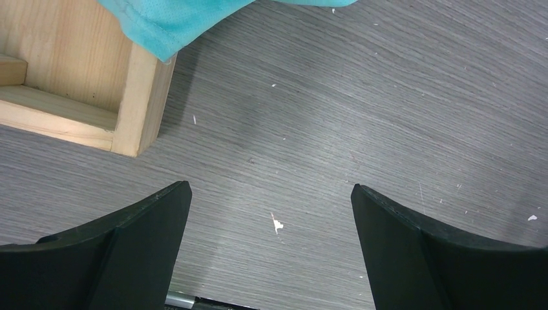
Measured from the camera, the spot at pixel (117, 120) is 16.8 cm away.
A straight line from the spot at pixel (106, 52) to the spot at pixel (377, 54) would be 20.6 cm long.
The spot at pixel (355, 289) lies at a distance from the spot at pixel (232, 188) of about 17.7 cm.
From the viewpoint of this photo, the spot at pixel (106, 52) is 19.8 cm away.
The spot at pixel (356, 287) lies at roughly 29.7 cm from the camera.
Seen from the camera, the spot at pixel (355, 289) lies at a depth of 29.8 cm.
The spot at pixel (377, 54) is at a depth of 22.8 cm.
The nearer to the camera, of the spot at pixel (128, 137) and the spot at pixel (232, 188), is the spot at pixel (128, 137).
